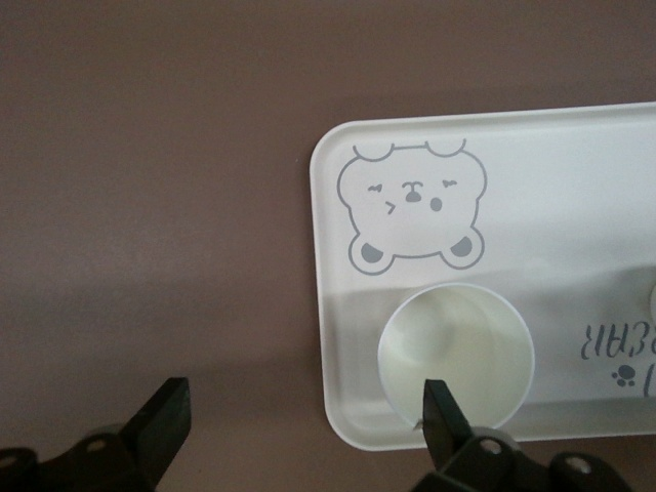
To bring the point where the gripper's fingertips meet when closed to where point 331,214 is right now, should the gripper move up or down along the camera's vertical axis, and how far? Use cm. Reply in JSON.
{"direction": "up", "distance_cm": 8.7}

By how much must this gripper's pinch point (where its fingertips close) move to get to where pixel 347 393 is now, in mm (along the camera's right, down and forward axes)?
(22, 36, 109)

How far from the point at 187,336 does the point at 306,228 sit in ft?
0.374

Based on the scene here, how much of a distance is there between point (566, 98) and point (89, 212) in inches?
13.58

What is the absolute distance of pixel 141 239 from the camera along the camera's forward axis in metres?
0.280

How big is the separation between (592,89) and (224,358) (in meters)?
0.318

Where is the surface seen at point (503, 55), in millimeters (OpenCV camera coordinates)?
(121, -136, 276)

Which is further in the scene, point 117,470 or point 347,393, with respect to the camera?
point 347,393

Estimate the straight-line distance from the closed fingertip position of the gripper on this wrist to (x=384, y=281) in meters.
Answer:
0.126

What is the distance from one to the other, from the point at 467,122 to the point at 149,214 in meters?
0.229

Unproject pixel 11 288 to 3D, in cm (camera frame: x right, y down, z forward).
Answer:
(-22.8, 2.7, 28.1)

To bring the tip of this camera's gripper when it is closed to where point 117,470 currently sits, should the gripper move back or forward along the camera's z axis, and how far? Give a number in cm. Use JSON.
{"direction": "back", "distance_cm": 6.7}

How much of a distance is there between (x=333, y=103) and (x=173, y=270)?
0.533 ft

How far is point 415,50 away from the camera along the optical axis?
0.908 feet

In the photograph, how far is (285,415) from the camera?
0.278 m

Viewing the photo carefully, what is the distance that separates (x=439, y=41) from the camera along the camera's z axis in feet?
0.908

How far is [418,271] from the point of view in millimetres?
274

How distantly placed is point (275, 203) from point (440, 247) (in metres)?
0.118

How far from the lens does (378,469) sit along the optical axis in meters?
0.276

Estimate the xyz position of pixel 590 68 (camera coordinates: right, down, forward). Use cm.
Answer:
(18.1, -12.7, 27.5)

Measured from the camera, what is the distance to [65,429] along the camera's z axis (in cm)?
28.1

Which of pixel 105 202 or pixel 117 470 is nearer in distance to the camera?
pixel 117 470

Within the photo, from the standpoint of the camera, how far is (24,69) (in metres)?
0.282

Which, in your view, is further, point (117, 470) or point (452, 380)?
point (452, 380)

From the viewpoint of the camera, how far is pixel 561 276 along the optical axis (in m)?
0.273
